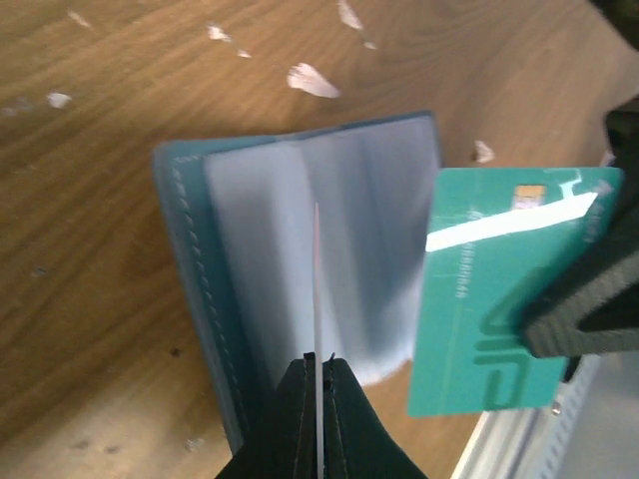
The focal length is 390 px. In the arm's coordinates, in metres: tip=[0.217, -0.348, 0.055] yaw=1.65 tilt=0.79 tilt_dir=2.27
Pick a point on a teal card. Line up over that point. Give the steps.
Teal card: at (509, 227)
Going straight down, the gripper lands at: (247, 350)
Offset right in the picture: about 0.050 m
Offset up in the picture: about 0.037 m
Picture right, in the arm's axes = (cos(yaw), sin(yaw)) = (cos(1.65), sin(1.65)) = (-0.079, 0.997)
Picture up, in the arm's axes = (-sin(yaw), cos(yaw)) = (-0.997, -0.079)
Move = offset right * picture right + offset up * picture up = 0.050 * (-0.079, 0.997) + 0.037 * (-0.997, -0.079) = (-0.041, 0.047) m
Target = tip + move = (0.217, -0.348) + (-0.041, 0.047) = (0.176, -0.301) m
Length of the move = sqrt((-0.041)^2 + 0.047^2) = 0.062 m
Lined up to begin with (within 0.02 m)? 0.062 >= 0.02, so no
